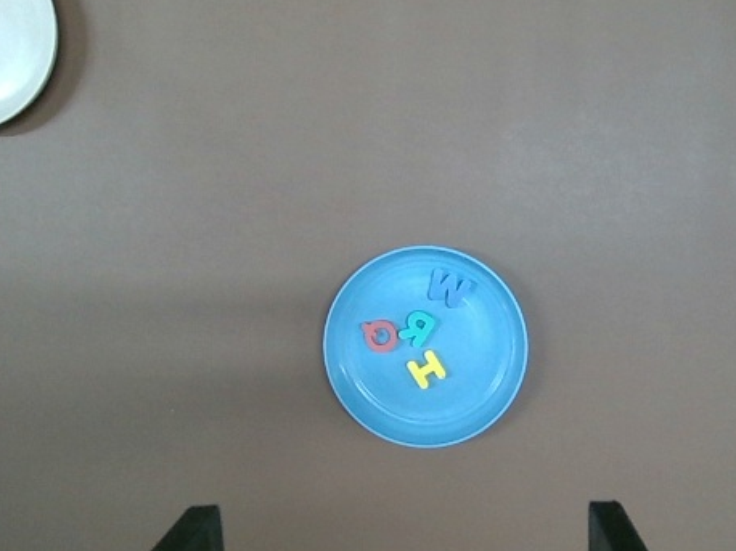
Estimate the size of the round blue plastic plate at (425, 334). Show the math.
Physical size ≈ 19.8 cm
Opposite edges: (353, 274), (497, 418)
Size in pixels = √((497 - 353)² + (418 - 274)²) = 204 px
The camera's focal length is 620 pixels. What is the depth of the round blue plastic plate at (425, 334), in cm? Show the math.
Depth = focal length × physical size / size in pixels = 620 × 19.8 / 204 = 60.2 cm
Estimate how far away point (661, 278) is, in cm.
60.9
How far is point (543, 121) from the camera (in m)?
0.602
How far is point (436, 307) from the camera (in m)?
0.615
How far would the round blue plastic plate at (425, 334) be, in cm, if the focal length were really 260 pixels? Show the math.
Depth = focal length × physical size / size in pixels = 260 × 19.8 / 204 = 25.2 cm
